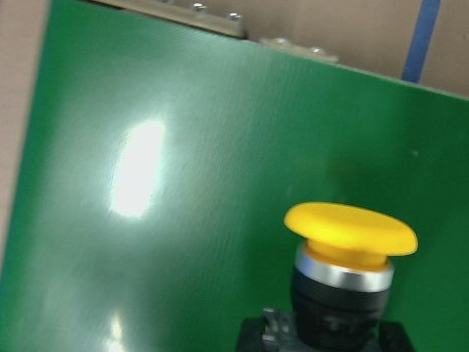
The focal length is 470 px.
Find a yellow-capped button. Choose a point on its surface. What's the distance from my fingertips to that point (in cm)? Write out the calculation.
Where the fingertips would meet: pixel (328, 348), depth ≈ 16.0 cm
Yellow-capped button: pixel (356, 238), depth ≈ 13.8 cm
Ahead = object depth − fingertip depth = 13.8 − 16.0 = -2.2 cm
Right of the fingertips ≈ 0.6 cm
Down from the fingertips ≈ -4.0 cm
Distance = √(ahead² + right² + down²) = √((-2.2)² + 0.6² + (-4.0)²) = 4.6 cm
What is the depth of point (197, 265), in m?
0.199
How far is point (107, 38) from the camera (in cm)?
18.5
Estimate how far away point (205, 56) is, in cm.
18.7
